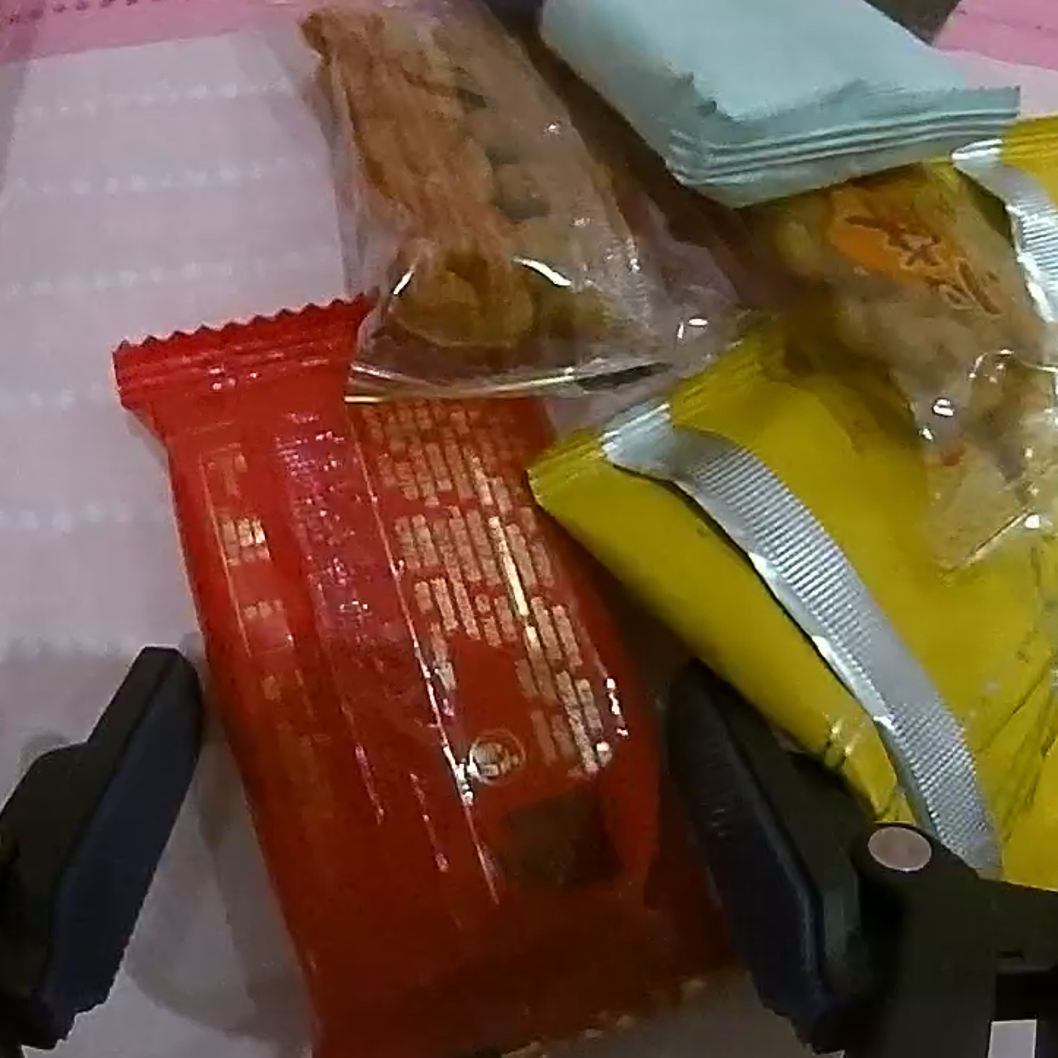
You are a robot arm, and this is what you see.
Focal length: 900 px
Relative to the camera, the red snack packet at x=438, y=723 sits at a depth of 10.6 cm.
The real-world width of the red snack packet at x=438, y=723 is close to 5.1 cm.
